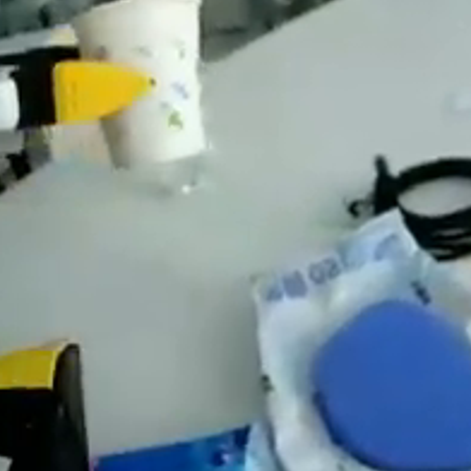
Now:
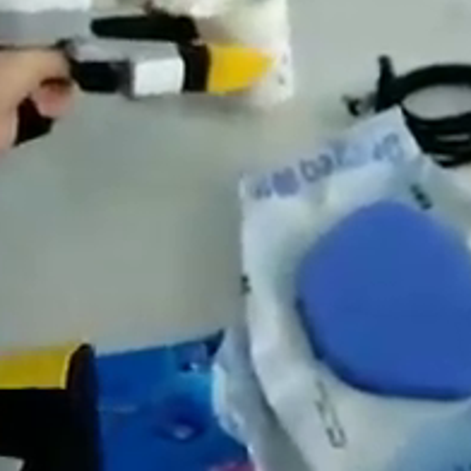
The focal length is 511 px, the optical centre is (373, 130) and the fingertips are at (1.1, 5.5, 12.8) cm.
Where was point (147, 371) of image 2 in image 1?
[185, 463]
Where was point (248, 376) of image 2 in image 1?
[276, 463]
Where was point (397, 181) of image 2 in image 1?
[399, 279]
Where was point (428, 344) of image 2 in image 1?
[436, 426]
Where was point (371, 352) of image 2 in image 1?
[385, 435]
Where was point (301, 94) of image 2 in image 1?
[303, 197]
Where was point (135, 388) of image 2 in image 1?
out of view
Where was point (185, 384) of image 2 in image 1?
out of view
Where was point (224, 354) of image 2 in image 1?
[253, 446]
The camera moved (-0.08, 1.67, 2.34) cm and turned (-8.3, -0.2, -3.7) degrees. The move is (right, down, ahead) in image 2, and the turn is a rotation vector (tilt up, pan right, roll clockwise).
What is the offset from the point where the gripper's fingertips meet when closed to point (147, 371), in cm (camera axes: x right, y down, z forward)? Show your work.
In image 1: (185, 463)
Lens distortion: too large to triangulate
Depth ≈ 18.5 cm
Right of the camera ≈ -9.6 cm
Down from the camera ≈ 10.3 cm
Offset = (right, down, depth) − fingertips = (-9.6, 10.3, 18.5) − (1.1, 5.5, 12.8) = (-10.7, 4.8, 5.7) cm
Is that point where the fingertips would close? no
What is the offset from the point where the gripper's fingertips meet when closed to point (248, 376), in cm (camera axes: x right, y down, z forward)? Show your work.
In image 1: (276, 463)
Lens distortion: too large to triangulate
Depth ≈ 17.5 cm
Right of the camera ≈ -4.8 cm
Down from the camera ≈ 9.4 cm
Offset = (right, down, depth) − fingertips = (-4.8, 9.4, 17.5) − (1.1, 5.5, 12.8) = (-5.9, 3.9, 4.7) cm
Is that point where the fingertips would close? no
